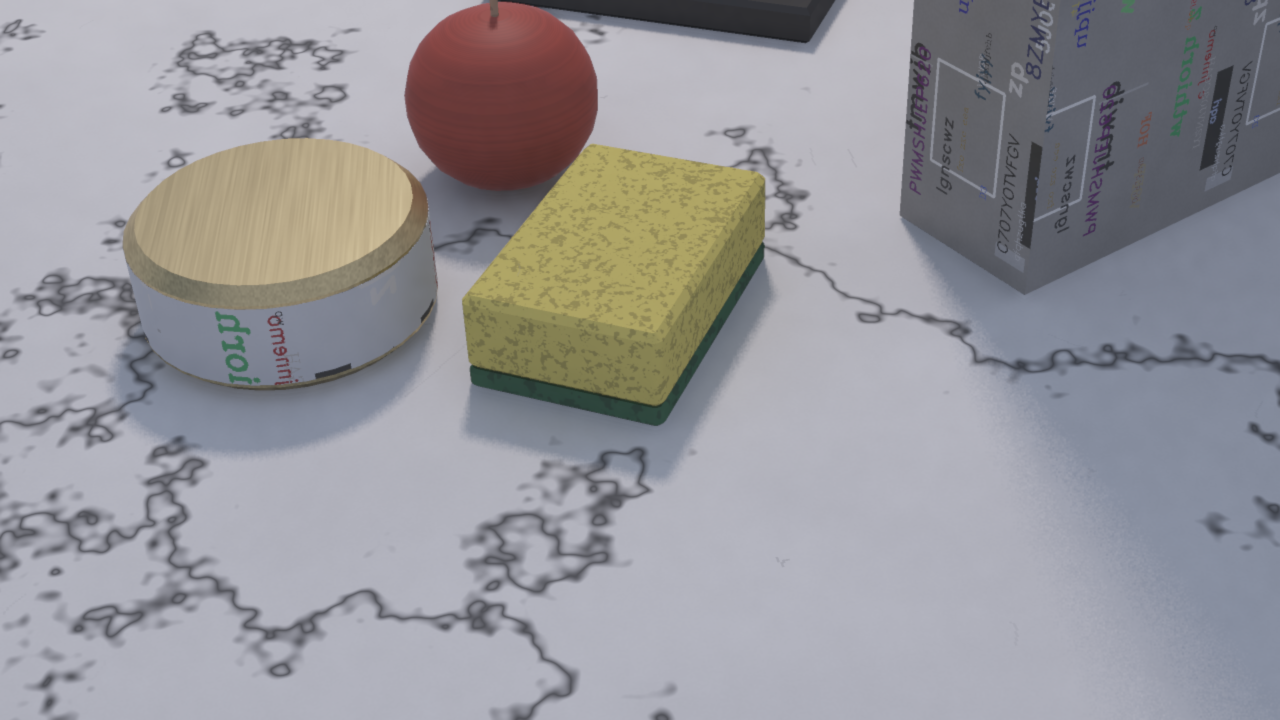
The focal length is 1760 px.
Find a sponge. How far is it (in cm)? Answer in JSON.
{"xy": [617, 283], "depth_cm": 46.5}
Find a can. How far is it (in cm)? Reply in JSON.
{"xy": [282, 263], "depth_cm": 46.8}
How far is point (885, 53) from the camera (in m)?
0.628
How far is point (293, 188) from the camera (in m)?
0.499
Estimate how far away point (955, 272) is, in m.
0.517
